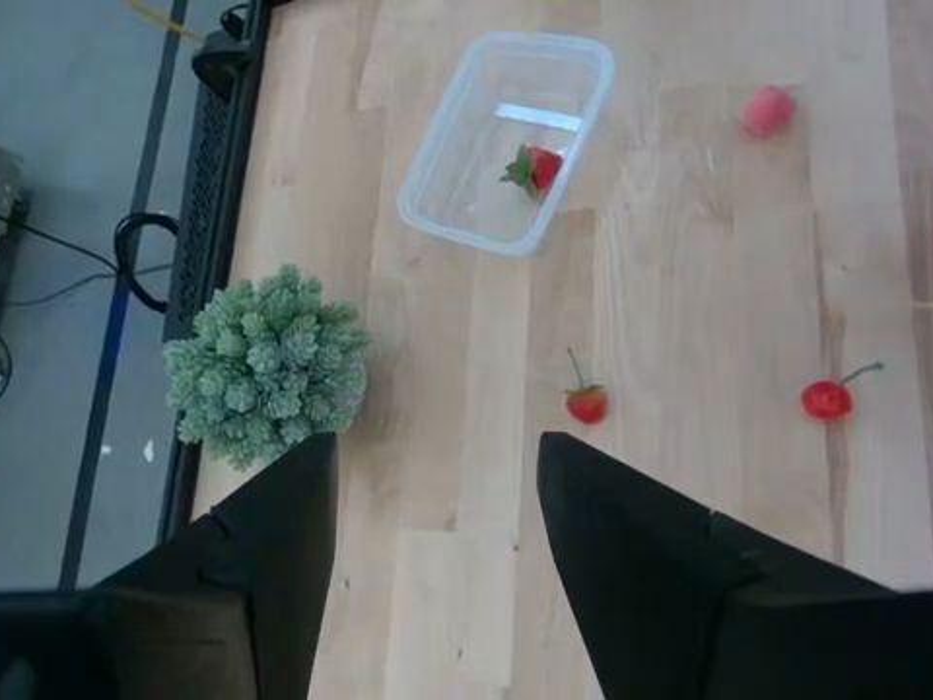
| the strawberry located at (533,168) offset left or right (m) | 0.101 to the right |
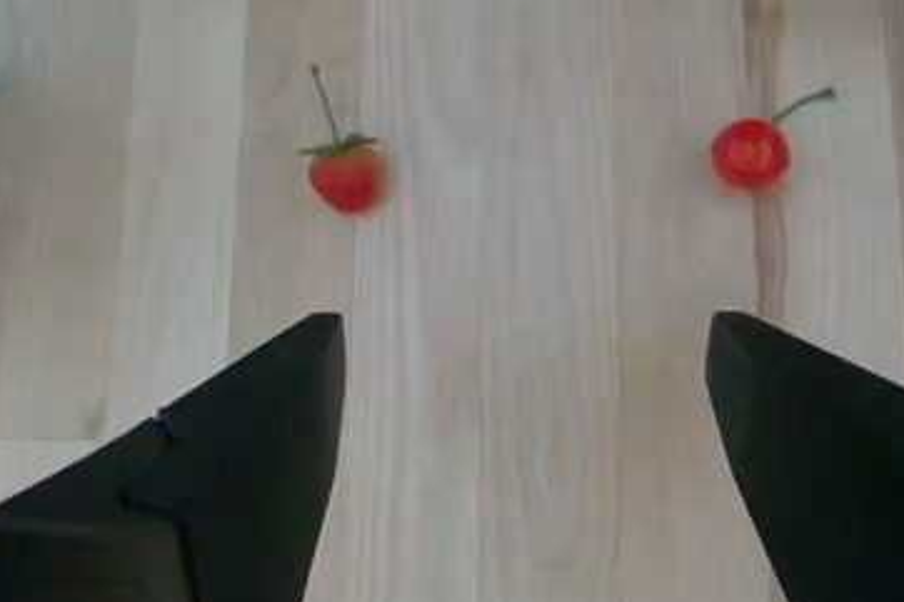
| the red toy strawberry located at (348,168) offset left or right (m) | 0.050 to the left |
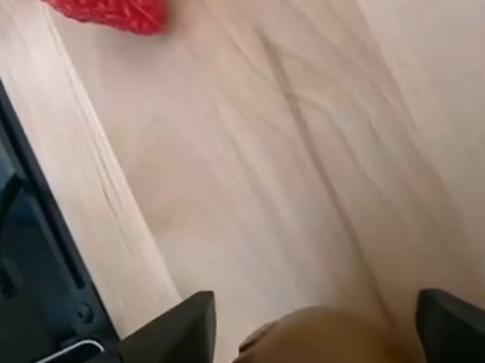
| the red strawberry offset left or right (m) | 0.051 to the left |
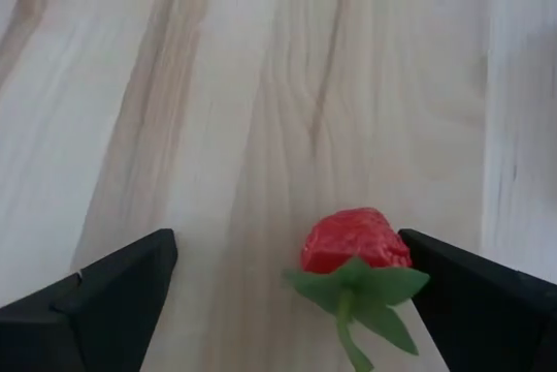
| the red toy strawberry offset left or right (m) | 0.016 to the right |
